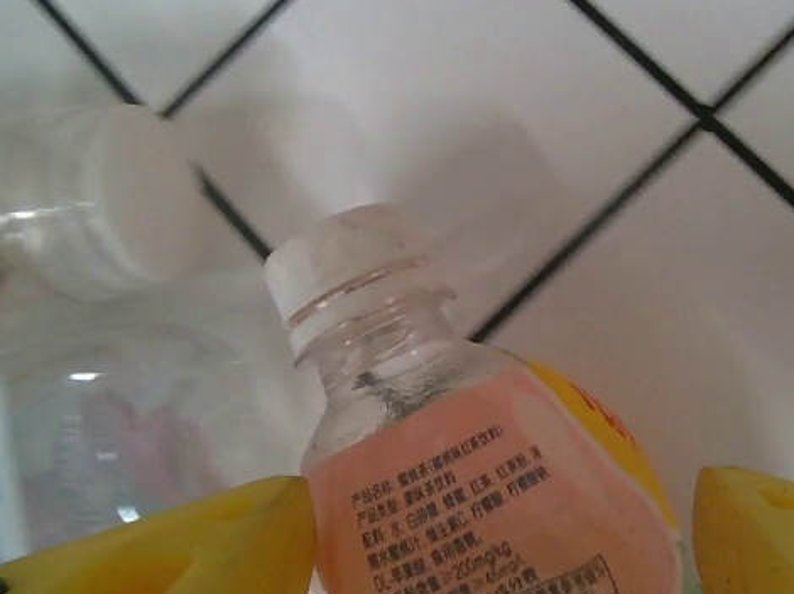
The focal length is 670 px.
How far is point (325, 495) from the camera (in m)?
0.099
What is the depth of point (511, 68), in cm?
16.6
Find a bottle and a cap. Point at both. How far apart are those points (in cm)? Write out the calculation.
Bottle: at (78, 206), depth ≈ 12.5 cm
Cap: at (357, 260), depth ≈ 11.8 cm
Offset across the image ≈ 5.5 cm
Depth offset = 12.5 - 11.8 = 0.7 cm
Total distance = √(offset across the image² + depth offset²) = √(5.5² + 0.7²) = 5.5 cm
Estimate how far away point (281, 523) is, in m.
0.081
